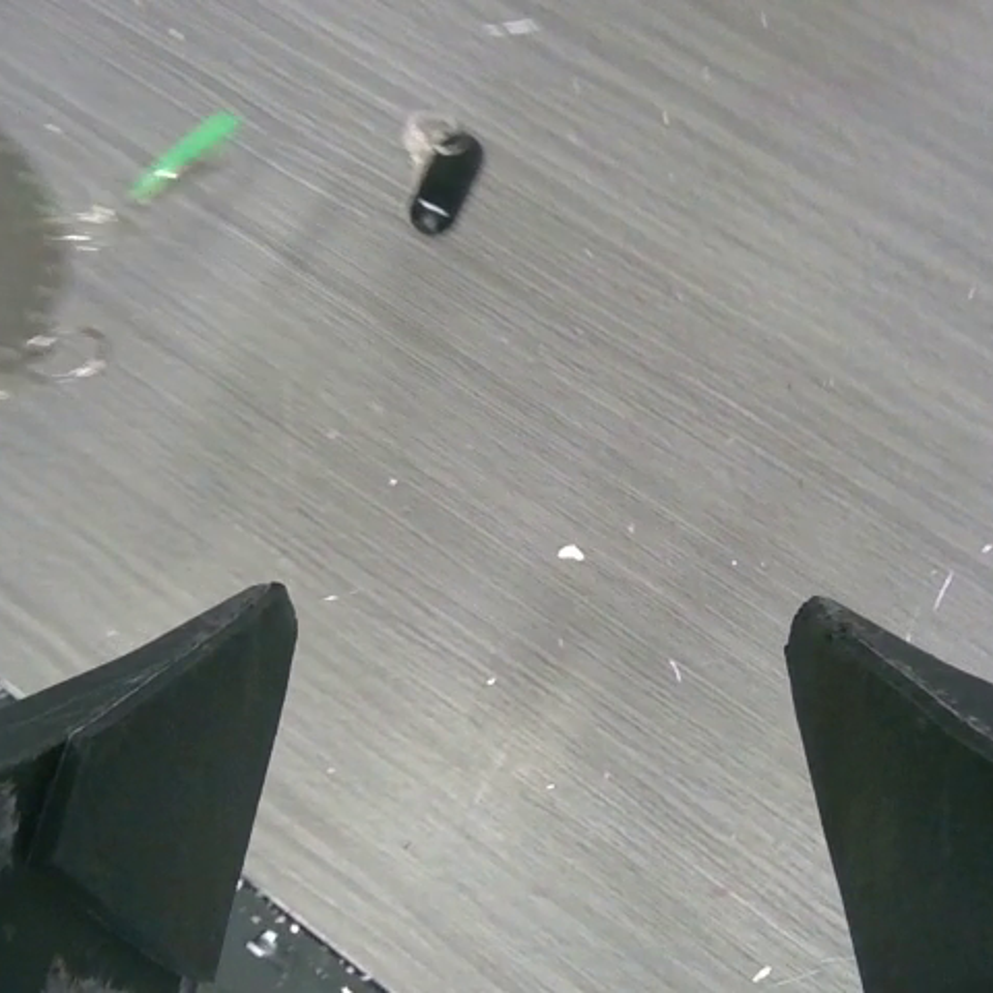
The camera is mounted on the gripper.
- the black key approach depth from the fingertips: 12 inches
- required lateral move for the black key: left
